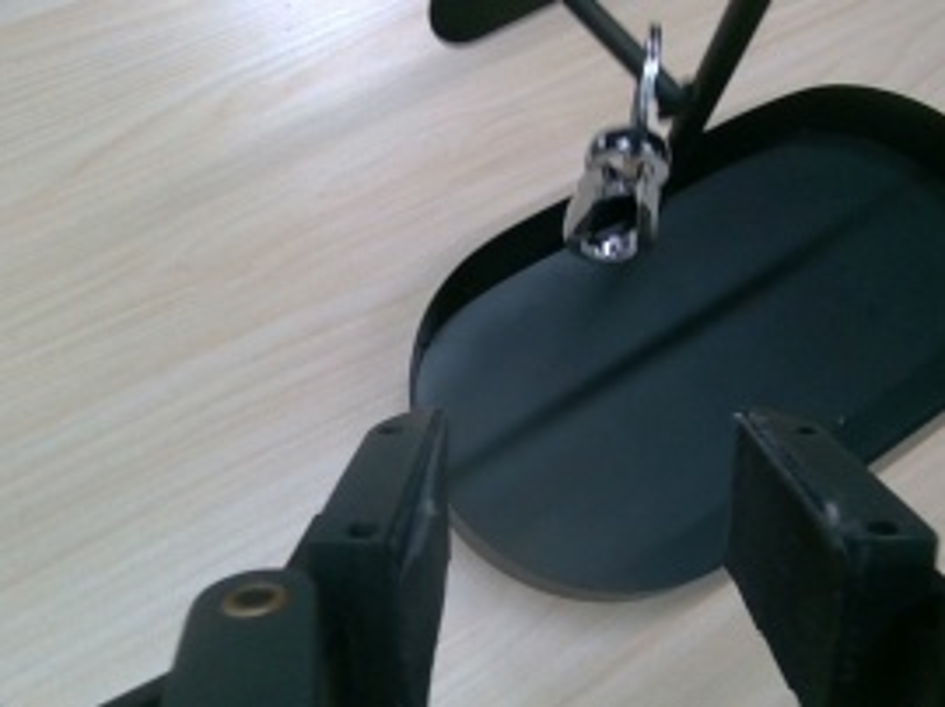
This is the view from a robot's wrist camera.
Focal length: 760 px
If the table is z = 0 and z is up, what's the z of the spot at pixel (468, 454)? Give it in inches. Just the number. 0.0
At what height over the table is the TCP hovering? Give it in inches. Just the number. 7.0
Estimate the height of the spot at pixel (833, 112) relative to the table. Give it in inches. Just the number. 0.6
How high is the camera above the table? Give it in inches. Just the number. 11.2
